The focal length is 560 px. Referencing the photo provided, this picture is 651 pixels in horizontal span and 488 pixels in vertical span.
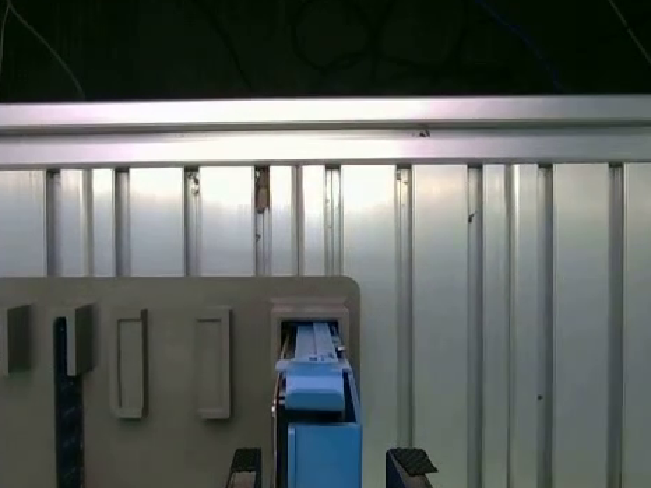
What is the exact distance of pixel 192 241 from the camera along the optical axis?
0.314 m

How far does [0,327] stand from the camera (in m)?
0.276

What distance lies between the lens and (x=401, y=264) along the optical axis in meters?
0.319

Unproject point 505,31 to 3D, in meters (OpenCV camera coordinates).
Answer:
(0.366, -0.434, 1.159)

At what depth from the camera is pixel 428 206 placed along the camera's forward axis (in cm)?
31.8

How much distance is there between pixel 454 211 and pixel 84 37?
3.528 feet

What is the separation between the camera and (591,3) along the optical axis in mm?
1169

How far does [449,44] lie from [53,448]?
1080 millimetres

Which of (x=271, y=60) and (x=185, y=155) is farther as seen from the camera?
(x=271, y=60)

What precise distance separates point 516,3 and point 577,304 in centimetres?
102.0

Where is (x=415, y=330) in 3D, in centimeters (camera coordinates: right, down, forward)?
(5.1, 4.9, 31.7)

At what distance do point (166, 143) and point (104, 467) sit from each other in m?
0.186

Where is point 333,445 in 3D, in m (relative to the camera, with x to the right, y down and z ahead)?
(0.002, 0.056, 0.154)

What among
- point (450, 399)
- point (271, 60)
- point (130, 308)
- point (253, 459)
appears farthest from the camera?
point (271, 60)

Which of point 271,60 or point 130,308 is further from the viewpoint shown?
point 271,60

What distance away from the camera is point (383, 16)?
1147 millimetres

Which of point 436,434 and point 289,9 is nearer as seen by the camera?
point 436,434

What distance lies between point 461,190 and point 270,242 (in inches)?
4.41

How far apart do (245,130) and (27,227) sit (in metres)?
0.137

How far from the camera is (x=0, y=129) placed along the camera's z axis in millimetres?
306

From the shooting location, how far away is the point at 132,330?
294 millimetres

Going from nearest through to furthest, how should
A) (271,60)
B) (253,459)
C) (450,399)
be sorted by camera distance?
1. (253,459)
2. (450,399)
3. (271,60)

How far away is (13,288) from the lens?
0.299 metres
